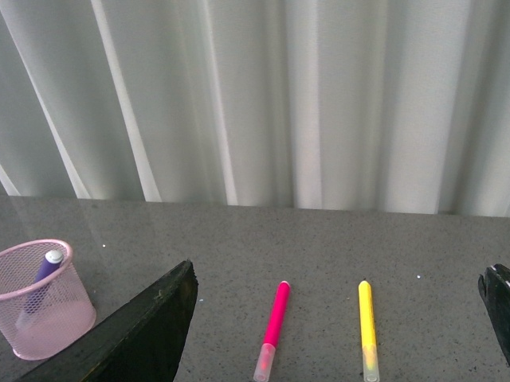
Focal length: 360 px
Operator: Give the vertical distance between the gripper's pointing direction and the pink pen in the hand-mounted camera view.
Robot: 265 mm down relative to the gripper axis.
Operator: What is the projected distance from the fingertips to the pink pen along the approach direction?
Robot: Roughly 169 mm.
Operator: My fingers vs the pink pen: how far apart, left to right?
Robot: 54 mm to the left, approximately.
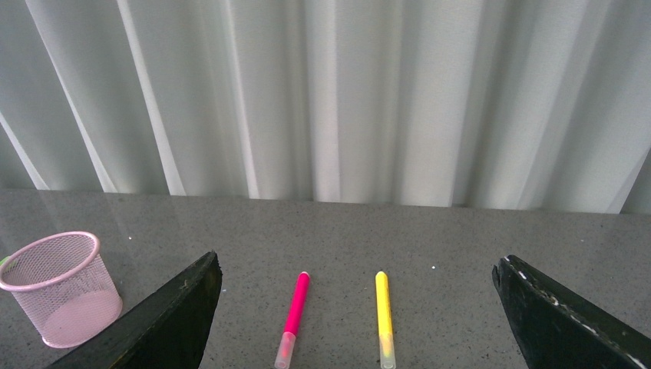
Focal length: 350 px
Operator: Give the vertical distance between the gripper's pointing direction and the pink pen in the hand-mounted camera view.
Robot: 265 mm down relative to the gripper axis.
Operator: What is the projected distance from the fingertips to the pink pen along the approach direction?
Robot: Roughly 188 mm.
Operator: My fingers vs the pink pen: how far apart, left to right?
Robot: 48 mm to the left, approximately.
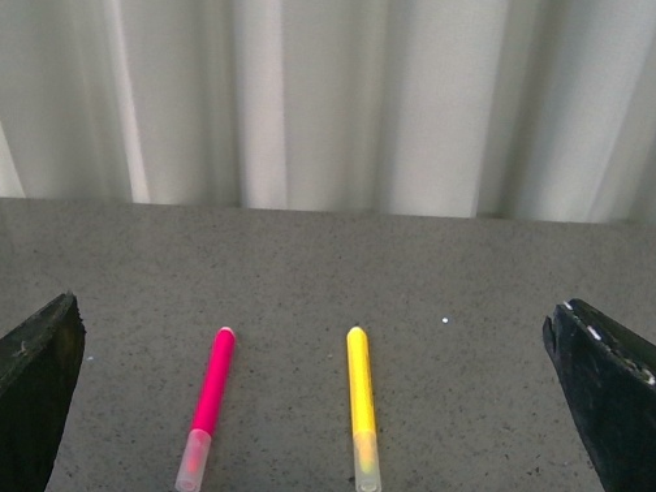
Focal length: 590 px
Operator: Give the vertical distance between the gripper's pointing direction and the pink pen in the hand-mounted camera view.
Robot: 265 mm down relative to the gripper axis.
Operator: What is the projected distance from the fingertips to the pink pen along the approach direction?
Robot: Roughly 164 mm.
Operator: My fingers vs the pink pen: how far apart, left to right?
Robot: 53 mm to the left, approximately.
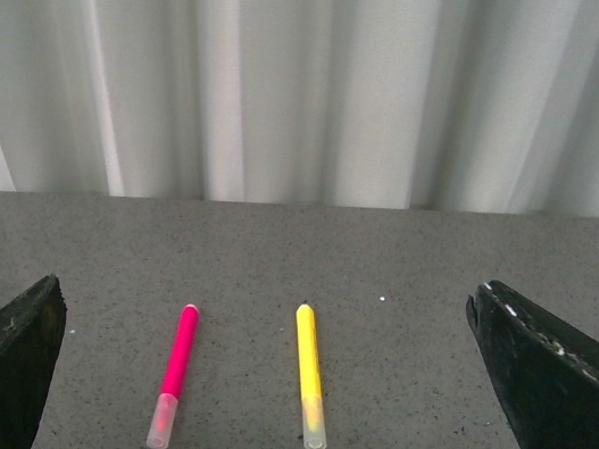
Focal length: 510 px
Operator: Give the vertical distance between the gripper's pointing direction and the pink pen in the hand-mounted camera view.
Robot: 266 mm down relative to the gripper axis.
Operator: What is the projected distance from the fingertips to the pink pen along the approach direction?
Robot: Roughly 193 mm.
Operator: My fingers vs the pink pen: how far apart, left to right?
Robot: 46 mm to the left, approximately.
